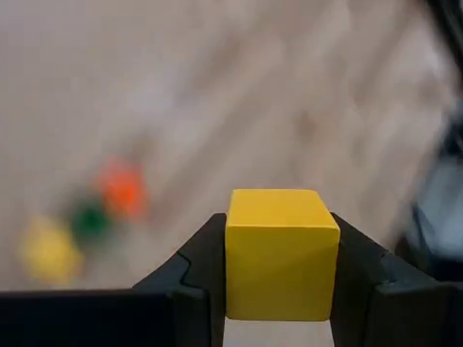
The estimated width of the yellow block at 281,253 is three centimetres.
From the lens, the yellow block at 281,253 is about eight centimetres away.
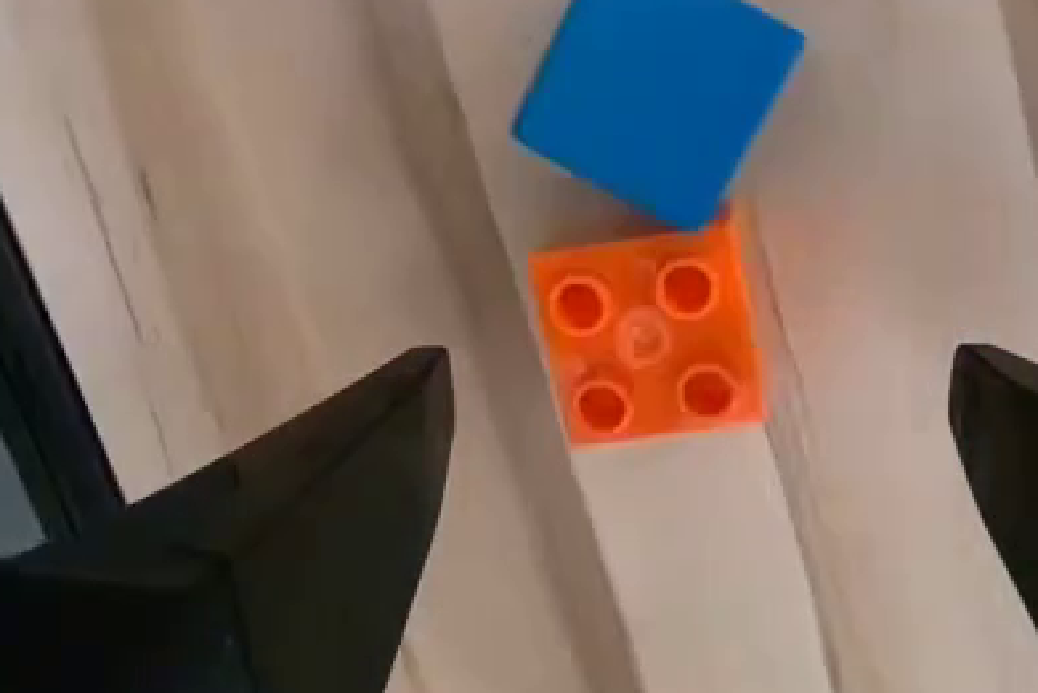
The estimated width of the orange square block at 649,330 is three centimetres.
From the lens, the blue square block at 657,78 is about twelve centimetres away.
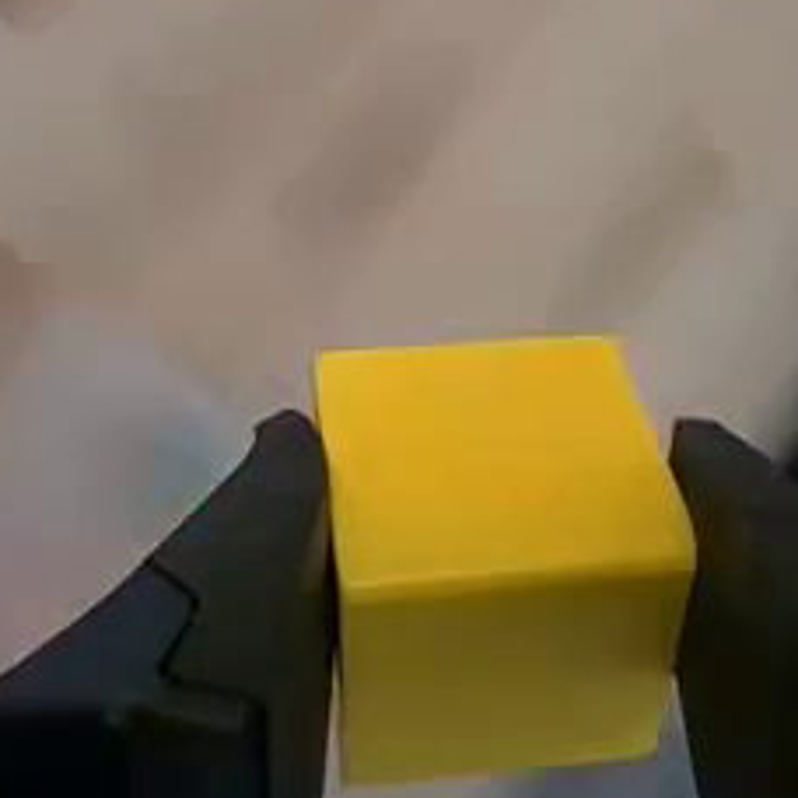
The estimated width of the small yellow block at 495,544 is three centimetres.
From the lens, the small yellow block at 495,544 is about nine centimetres away.
